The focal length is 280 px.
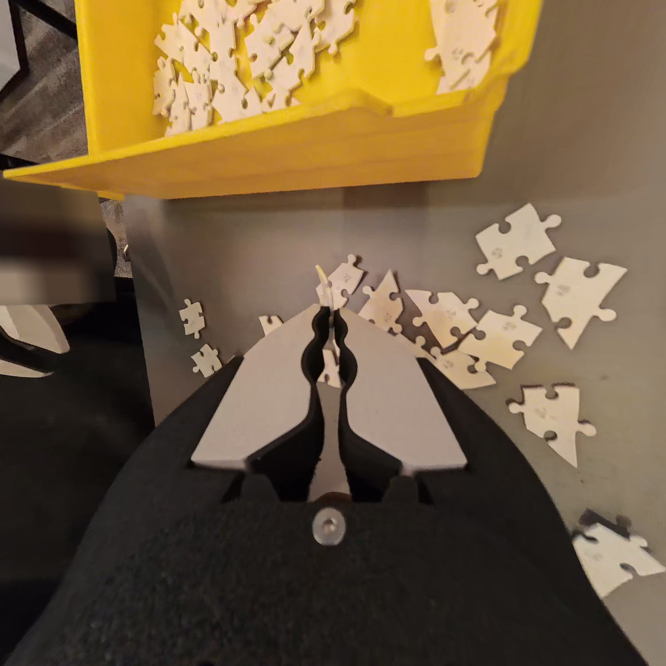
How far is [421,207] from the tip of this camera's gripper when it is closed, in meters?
0.083

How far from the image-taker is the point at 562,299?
137mm

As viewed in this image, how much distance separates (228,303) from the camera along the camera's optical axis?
24.4cm

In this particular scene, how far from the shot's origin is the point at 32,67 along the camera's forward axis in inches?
65.15

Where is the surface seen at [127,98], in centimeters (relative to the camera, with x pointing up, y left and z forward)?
(18.8, 16.5, 22.4)

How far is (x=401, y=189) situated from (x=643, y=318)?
0.436 ft

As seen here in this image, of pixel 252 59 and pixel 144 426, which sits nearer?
pixel 252 59

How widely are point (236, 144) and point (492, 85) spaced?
8.1 cm

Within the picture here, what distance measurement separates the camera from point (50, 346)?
0.557 ft

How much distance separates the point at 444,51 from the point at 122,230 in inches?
72.05

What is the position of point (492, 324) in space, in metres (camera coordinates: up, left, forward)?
(0.005, -0.087, 0.152)

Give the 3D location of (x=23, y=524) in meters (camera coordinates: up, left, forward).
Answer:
(-0.187, 0.302, 0.273)

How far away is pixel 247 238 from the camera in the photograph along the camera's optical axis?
0.224 meters

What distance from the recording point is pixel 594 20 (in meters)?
0.120

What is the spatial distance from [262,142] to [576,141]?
14.1 cm

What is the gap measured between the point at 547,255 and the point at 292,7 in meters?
0.208

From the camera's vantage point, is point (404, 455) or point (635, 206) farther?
point (635, 206)

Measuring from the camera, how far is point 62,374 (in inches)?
12.50

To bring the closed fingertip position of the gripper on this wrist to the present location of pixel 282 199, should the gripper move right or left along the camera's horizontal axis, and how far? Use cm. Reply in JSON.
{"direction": "left", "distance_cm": 3.6}

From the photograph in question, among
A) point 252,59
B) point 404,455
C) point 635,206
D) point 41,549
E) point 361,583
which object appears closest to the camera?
point 361,583

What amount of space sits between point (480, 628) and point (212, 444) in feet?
0.191

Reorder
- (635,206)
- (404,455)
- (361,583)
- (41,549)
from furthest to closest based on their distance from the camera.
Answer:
(41,549) > (635,206) > (404,455) > (361,583)

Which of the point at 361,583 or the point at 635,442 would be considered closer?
the point at 361,583

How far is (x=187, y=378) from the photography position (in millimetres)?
286

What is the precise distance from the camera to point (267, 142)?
0.098 metres

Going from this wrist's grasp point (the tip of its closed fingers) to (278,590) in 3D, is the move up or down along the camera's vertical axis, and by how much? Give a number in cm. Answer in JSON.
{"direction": "down", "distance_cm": 4.9}

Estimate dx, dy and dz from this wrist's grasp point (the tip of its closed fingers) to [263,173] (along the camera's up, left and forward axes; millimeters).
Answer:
(73, 36, 4)
